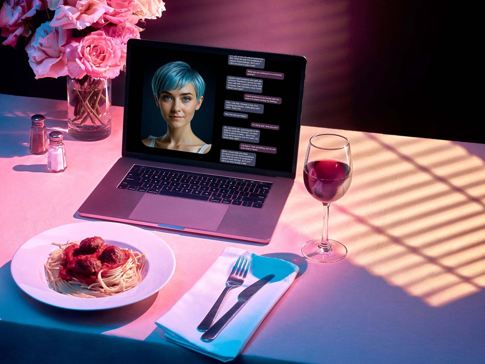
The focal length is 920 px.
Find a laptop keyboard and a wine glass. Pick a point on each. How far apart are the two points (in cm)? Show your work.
Laptop keyboard: at (196, 186), depth ≈ 164.9 cm
Wine glass: at (327, 188), depth ≈ 142.1 cm
Difference across the image ≈ 20.1 cm
Depth difference = 164.9 - 142.1 = 22.8 cm
Straight-line distance = √(difference across the image² + depth difference²) = √(20.1² + 22.8²) = 30.4 cm
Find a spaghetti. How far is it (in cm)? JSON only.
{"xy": [98, 276], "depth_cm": 135.0}
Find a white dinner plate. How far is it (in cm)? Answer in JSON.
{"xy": [112, 235], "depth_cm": 146.6}
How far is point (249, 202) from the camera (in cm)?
160.2
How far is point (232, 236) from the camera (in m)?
1.502
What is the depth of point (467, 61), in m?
1.949
